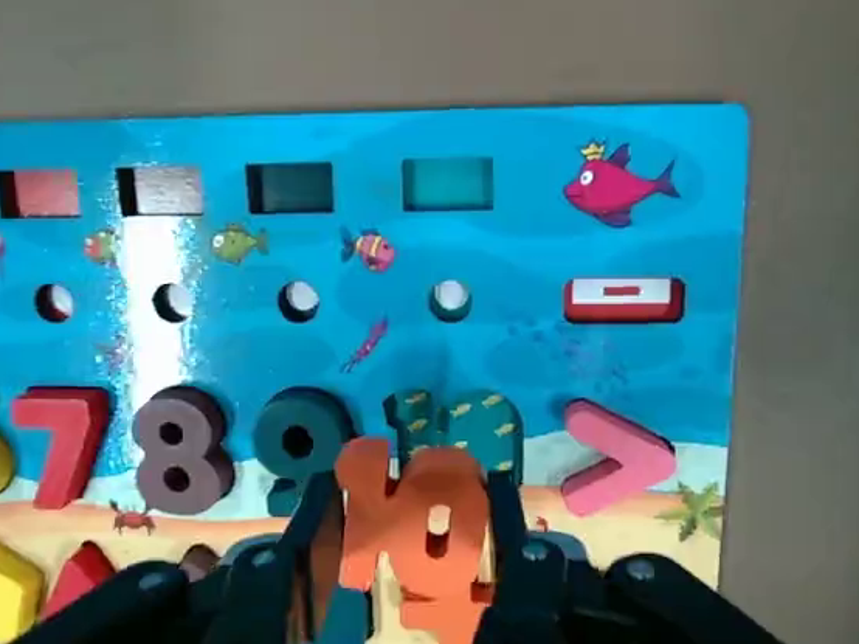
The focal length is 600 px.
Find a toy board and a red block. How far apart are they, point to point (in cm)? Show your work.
Toy board: pixel (199, 303), depth ~ 18.0 cm
Red block: pixel (72, 412), depth ~ 18.2 cm
Gap across the image ~ 5.2 cm
Depth gap = 18.2 - 18.0 = 0.2 cm
Straight-line distance = sqrt(gap across the image**2 + depth gap**2) = sqrt(5.2**2 + 0.2**2) = 5.2 cm
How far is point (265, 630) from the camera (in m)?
0.082
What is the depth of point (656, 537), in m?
0.184
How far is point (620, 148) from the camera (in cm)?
16.3
